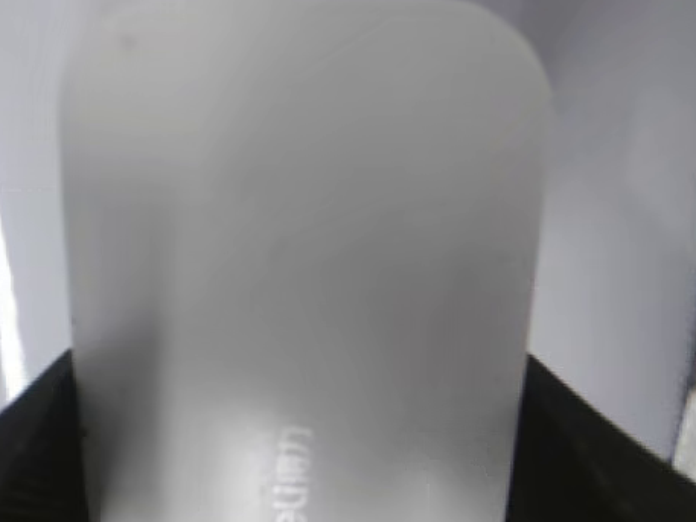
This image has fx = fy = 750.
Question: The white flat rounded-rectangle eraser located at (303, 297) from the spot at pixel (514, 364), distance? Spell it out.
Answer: thirty millimetres

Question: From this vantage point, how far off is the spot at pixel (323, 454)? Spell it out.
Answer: one hundred nine millimetres

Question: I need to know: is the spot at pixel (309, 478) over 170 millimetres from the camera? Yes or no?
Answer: no

